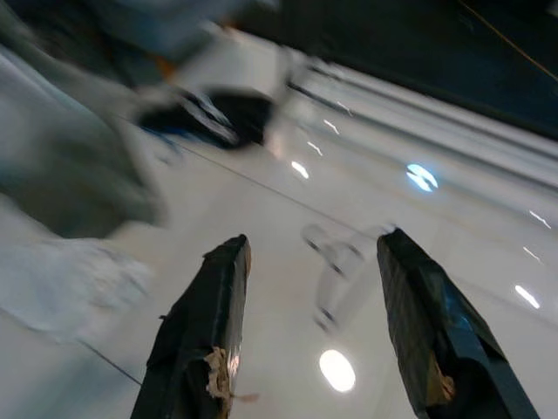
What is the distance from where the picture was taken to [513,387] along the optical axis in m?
0.069

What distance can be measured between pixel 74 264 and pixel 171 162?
0.377 meters

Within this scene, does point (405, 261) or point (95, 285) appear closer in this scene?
point (405, 261)

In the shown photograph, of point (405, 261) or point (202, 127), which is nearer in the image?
point (405, 261)

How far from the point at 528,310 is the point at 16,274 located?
1.162 meters

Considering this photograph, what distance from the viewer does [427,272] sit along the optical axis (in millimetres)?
81

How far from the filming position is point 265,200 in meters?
0.951

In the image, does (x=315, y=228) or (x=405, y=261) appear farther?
(x=315, y=228)

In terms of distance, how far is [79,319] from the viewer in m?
0.766

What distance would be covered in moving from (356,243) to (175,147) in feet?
1.982

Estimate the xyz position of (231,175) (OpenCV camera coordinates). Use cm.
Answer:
(-13.6, -8.7, 100.3)

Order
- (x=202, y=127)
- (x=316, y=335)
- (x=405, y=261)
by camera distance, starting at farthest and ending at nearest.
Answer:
(x=202, y=127), (x=316, y=335), (x=405, y=261)

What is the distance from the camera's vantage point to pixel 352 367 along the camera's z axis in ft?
2.380

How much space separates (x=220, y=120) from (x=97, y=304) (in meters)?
0.605

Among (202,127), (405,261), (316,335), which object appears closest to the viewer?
(405,261)

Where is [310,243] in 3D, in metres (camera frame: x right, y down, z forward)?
(0.078, 0.093, 0.878)

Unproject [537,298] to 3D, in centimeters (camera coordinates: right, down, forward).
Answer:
(58.4, 21.1, 79.9)

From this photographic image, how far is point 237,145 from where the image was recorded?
1040mm

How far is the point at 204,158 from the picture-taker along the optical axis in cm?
104.3

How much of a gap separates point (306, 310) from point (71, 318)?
512 mm

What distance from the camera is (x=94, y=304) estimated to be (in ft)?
2.537

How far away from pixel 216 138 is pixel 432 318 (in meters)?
1.029

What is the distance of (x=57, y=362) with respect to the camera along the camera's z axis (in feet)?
2.470
